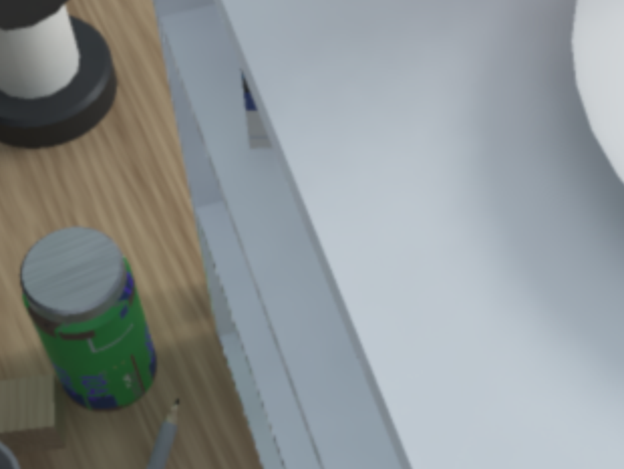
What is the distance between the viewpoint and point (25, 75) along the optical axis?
88.7 centimetres

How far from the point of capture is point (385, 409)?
27.2cm

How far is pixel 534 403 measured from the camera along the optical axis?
268 millimetres

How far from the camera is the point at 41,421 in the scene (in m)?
0.760

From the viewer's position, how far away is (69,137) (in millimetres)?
921

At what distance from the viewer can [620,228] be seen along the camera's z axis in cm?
29.4
